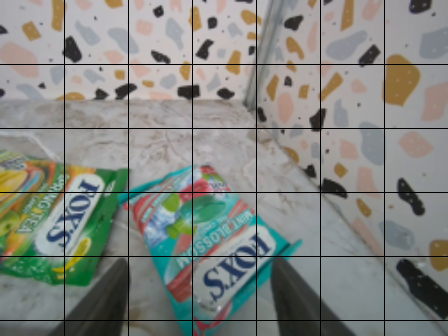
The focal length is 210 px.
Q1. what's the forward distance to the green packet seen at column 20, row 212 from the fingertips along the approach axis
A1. 9.0 cm

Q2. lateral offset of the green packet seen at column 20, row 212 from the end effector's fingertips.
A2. left by 16.8 cm

